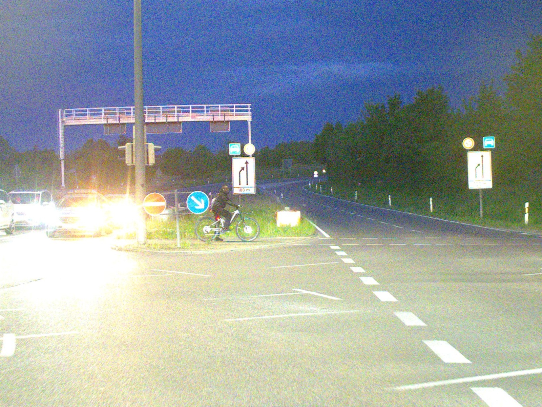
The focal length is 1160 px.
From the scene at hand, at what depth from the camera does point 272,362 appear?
34.8ft

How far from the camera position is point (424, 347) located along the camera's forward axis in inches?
456

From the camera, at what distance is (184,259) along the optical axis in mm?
26106

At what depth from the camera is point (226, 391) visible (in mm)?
9075

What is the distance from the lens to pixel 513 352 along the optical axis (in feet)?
37.1

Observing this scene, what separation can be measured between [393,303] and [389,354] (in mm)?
5130

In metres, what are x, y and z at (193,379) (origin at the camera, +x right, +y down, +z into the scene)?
(-0.64, 1.44, 9.57)

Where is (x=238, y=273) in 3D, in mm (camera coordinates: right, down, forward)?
(-604, 1316, 21868)

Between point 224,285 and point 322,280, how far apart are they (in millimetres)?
1882

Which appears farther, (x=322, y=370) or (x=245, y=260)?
(x=245, y=260)

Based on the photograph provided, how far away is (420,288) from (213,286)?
339 cm

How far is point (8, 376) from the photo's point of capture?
9.73 metres

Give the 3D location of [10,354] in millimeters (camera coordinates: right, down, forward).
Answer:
(-2464, 1419, 10978)

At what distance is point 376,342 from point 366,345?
8.9 inches

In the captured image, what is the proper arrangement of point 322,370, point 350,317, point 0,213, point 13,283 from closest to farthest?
point 322,370 → point 350,317 → point 13,283 → point 0,213

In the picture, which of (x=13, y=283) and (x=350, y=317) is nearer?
(x=350, y=317)

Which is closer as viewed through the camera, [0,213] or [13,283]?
[13,283]

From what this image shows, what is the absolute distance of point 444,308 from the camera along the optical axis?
615 inches

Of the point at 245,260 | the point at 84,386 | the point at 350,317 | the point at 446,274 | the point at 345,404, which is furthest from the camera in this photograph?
the point at 245,260

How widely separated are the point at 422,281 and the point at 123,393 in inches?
467

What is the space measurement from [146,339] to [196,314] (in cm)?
229

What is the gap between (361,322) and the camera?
1388cm

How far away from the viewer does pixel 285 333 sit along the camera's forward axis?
12.7 m
